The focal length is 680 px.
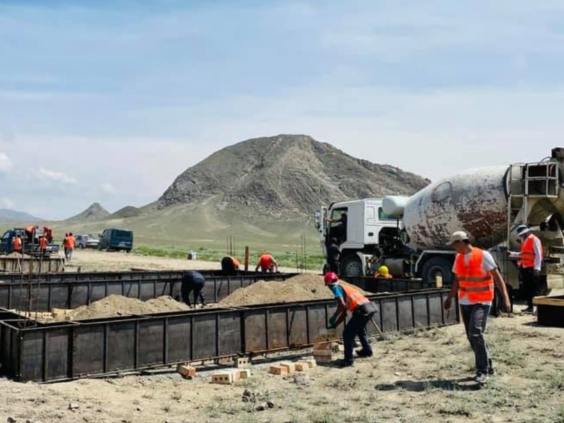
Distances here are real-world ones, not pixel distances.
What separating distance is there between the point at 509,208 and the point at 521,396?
29.5 ft

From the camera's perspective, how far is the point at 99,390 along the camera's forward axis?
902 centimetres

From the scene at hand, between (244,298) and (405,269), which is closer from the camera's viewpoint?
(244,298)

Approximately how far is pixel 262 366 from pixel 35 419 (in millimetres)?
4298

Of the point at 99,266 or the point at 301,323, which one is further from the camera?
the point at 99,266

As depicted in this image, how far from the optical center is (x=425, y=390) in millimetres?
9320

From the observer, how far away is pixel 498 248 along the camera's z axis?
682 inches

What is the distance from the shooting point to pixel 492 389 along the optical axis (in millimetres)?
9351

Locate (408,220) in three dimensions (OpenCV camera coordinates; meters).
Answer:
(3.82, 0.26, 20.95)

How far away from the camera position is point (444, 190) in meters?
19.3

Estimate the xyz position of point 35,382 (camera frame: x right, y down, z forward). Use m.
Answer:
(-3.33, 2.33, 9.03)

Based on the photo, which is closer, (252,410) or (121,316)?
(252,410)

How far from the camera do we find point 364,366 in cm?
1105

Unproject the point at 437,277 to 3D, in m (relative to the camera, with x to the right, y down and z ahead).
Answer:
(3.89, 1.67, 17.43)

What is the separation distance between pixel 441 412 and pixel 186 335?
164 inches

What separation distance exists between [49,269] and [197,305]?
12343mm

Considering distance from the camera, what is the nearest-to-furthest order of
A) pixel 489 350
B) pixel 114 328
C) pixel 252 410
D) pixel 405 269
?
pixel 252 410
pixel 114 328
pixel 489 350
pixel 405 269

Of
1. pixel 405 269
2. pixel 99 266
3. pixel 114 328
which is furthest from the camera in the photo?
pixel 99 266

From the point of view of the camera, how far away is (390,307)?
1387cm

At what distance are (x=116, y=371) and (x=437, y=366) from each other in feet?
16.3

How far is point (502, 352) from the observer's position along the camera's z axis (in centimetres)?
1155

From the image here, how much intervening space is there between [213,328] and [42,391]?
3.12m

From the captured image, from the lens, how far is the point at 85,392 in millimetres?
8866
